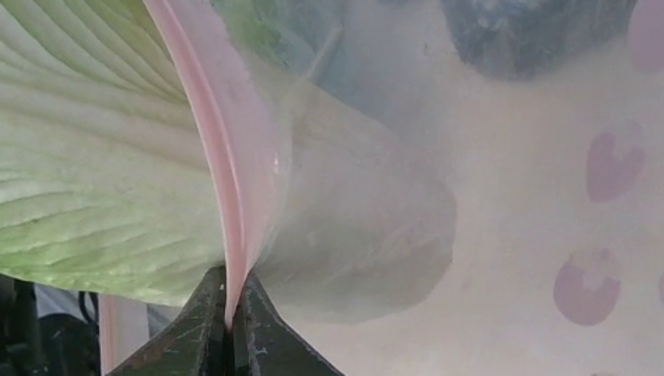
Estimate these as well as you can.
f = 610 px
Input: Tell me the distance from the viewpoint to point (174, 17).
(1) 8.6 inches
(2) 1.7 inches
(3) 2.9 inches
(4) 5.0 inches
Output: (4)
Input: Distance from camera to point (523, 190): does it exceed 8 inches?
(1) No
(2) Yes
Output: (2)
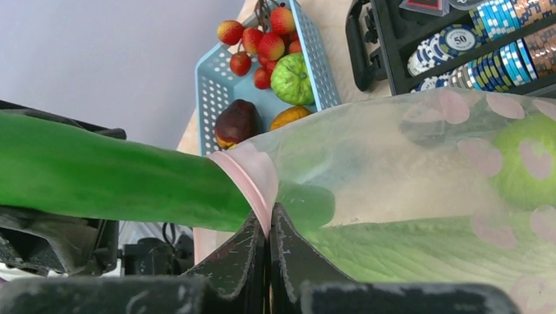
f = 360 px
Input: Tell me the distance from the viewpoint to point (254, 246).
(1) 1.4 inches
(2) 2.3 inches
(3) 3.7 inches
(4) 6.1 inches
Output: (3)
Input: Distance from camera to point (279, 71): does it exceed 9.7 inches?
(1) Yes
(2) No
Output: (1)
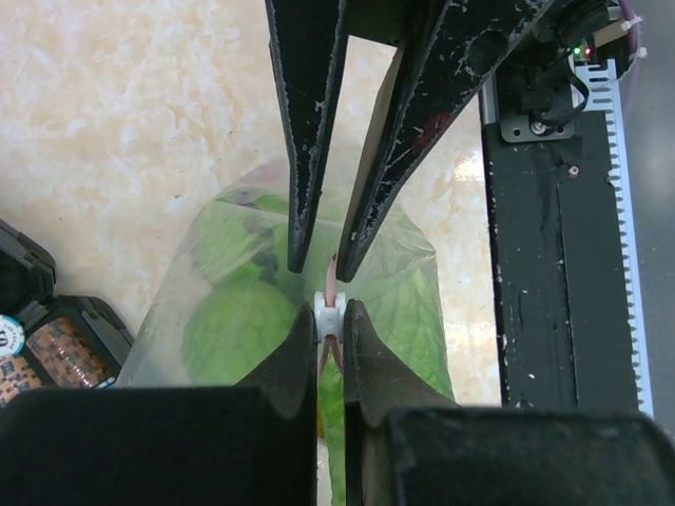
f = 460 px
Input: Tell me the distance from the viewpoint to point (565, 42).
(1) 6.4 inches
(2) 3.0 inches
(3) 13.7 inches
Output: (3)
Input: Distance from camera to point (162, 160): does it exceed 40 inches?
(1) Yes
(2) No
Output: (2)
